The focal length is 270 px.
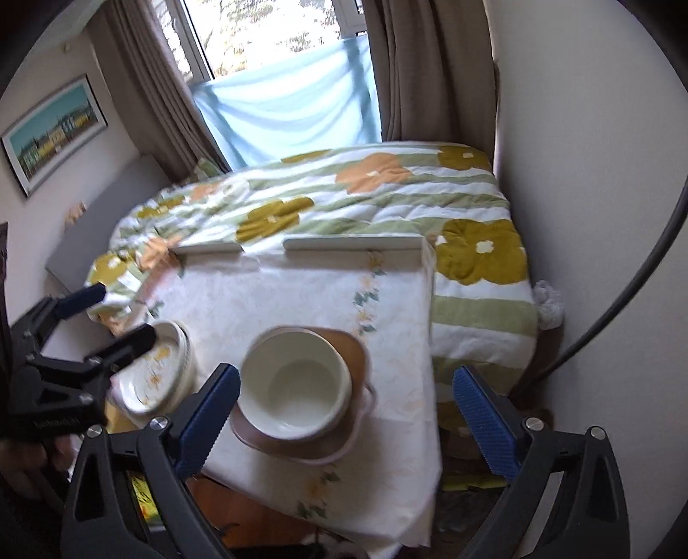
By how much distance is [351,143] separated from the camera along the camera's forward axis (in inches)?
52.76

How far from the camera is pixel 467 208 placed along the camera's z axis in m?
0.70

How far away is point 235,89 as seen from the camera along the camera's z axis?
110.4cm

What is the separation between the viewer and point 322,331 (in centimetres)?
28.1

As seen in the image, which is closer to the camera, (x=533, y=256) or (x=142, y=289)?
(x=142, y=289)

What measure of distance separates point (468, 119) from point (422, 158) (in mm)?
384

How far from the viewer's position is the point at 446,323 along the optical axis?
510 mm

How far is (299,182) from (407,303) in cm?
85.1

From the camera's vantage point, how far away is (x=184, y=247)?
1.785ft

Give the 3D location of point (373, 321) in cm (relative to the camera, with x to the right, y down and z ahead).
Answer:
(3.6, 3.7, 34.5)

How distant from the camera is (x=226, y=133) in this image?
135.9 centimetres

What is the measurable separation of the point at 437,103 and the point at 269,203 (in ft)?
2.91

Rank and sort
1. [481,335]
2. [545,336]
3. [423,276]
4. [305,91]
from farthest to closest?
[305,91], [545,336], [481,335], [423,276]

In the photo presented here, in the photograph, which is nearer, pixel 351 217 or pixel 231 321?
pixel 231 321

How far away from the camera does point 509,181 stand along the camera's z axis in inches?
34.30

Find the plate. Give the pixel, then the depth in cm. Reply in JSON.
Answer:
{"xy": [344, 344], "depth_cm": 26.5}

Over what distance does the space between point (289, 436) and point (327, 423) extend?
37 mm

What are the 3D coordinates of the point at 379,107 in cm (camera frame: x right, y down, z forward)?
(16.1, -87.6, 101.2)
